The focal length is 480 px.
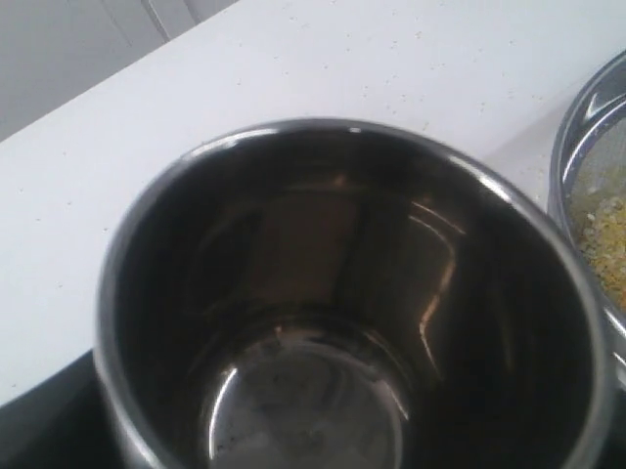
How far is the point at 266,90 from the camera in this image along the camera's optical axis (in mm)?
361

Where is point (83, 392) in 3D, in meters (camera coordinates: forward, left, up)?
(0.072, 0.033, -0.026)

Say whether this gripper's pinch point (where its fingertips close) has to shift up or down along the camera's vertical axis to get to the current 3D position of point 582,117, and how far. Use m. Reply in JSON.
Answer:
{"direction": "up", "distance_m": 0.080}

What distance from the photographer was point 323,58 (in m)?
0.366

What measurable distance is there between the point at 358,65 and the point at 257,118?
0.274 feet

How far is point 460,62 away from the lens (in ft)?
1.095

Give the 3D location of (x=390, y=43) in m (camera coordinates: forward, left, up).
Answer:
(0.358, -0.059, 0.125)

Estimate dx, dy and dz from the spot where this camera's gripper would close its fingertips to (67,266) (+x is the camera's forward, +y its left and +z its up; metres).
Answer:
(0.195, 0.160, -0.003)

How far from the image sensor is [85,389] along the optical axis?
7.2 centimetres

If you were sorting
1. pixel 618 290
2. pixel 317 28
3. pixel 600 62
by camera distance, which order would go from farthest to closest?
1. pixel 317 28
2. pixel 600 62
3. pixel 618 290

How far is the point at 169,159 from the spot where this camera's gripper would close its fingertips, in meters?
0.257

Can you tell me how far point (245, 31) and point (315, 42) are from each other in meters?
0.065

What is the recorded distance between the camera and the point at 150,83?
0.391 m

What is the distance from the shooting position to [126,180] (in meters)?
0.343

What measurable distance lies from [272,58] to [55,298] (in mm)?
230

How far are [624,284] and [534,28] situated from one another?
191 millimetres

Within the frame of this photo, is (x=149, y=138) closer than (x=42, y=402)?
No

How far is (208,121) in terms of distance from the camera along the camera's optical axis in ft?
1.170

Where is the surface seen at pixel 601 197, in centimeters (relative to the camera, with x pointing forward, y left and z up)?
(25.4, -15.1, 0.8)

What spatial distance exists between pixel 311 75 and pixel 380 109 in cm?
6.5

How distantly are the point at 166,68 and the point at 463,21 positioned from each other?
9.19 inches

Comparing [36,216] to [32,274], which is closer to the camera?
[32,274]

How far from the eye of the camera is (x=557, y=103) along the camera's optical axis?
29.9 centimetres

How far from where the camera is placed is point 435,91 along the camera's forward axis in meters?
0.326

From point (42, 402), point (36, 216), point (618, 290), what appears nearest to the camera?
point (42, 402)

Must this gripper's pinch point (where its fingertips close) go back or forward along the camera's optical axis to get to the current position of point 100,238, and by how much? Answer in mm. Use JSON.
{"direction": "forward", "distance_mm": 200}
